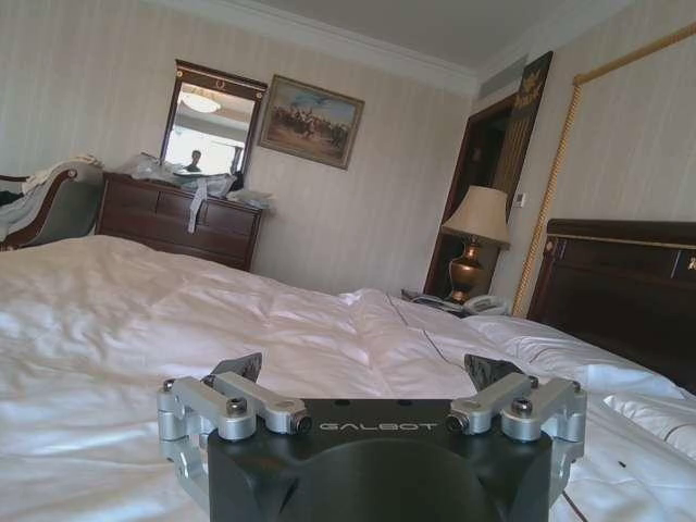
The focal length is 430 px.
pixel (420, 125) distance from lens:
3.83m
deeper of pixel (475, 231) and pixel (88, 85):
pixel (88, 85)
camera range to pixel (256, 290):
1.54m
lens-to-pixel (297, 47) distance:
3.63m
